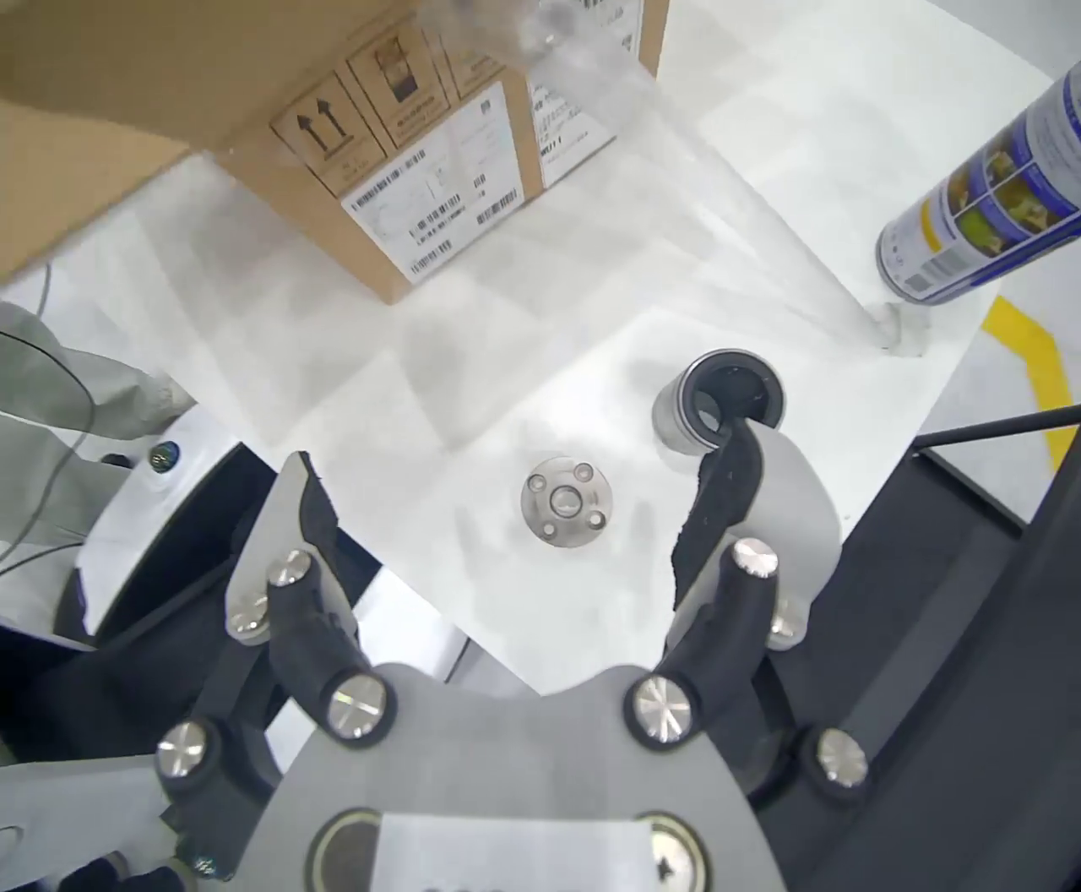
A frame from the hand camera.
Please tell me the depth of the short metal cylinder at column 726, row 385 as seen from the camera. approximately 21.7 cm
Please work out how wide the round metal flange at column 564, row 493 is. approximately 5.8 cm
